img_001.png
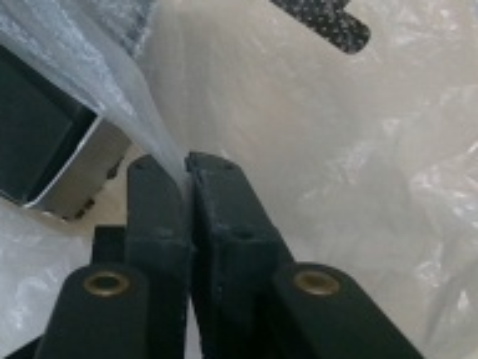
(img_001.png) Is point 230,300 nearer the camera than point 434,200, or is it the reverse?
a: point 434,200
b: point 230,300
b
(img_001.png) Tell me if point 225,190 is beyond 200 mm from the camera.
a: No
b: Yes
a
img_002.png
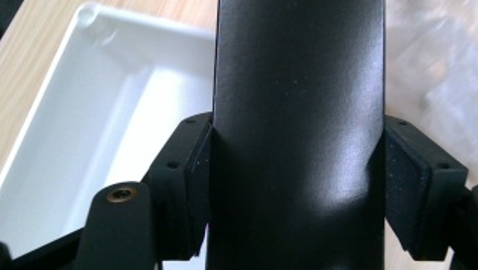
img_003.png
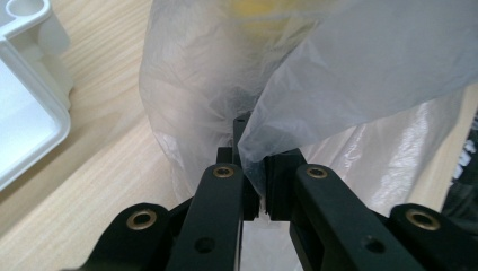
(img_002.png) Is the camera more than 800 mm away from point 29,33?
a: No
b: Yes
a
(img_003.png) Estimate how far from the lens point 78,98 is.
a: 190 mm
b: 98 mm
a
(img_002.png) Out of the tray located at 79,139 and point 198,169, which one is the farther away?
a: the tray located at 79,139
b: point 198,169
a
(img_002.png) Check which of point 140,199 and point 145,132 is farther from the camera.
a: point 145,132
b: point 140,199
a
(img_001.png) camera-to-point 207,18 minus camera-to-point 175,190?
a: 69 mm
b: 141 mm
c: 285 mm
a
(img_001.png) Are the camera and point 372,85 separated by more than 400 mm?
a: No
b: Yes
a
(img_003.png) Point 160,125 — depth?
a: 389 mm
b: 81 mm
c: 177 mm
c
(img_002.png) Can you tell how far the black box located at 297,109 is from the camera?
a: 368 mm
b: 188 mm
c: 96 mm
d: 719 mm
c
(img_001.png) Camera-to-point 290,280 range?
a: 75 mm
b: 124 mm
a
